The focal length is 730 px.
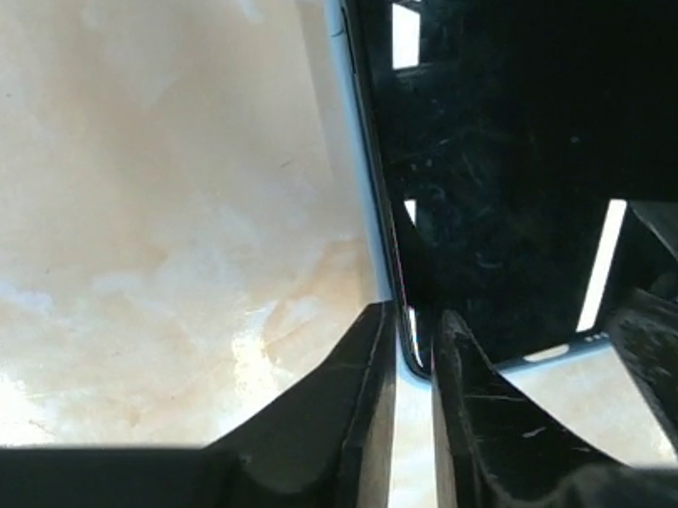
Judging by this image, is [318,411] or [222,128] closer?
[318,411]

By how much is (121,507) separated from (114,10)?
0.11 meters

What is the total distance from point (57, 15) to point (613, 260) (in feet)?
0.40

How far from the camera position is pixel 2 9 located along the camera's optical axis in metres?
0.12

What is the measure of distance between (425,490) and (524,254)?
89mm

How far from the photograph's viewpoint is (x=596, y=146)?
0.472 feet

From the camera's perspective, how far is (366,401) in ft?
0.32

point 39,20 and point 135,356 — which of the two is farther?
point 135,356

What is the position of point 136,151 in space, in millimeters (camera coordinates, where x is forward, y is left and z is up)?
(140, 38, 19)

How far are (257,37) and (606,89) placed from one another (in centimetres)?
6.8

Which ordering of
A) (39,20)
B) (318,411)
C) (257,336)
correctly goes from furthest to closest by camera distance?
(257,336), (39,20), (318,411)

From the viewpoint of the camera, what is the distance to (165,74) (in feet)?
0.44

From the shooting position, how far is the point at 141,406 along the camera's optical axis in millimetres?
175

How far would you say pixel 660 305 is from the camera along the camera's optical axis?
0.13m

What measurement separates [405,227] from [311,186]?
0.069ft

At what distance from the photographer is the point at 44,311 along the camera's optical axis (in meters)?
0.16

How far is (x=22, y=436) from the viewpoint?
0.17 m

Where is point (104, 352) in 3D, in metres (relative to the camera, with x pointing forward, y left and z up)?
(0.165, 0.051, -0.022)

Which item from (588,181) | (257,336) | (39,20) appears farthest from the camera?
(257,336)

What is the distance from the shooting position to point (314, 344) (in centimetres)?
17.3

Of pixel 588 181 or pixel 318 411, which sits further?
pixel 588 181

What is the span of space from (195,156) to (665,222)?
103mm

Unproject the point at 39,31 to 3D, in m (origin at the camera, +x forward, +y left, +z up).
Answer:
(0.126, 0.050, 0.038)
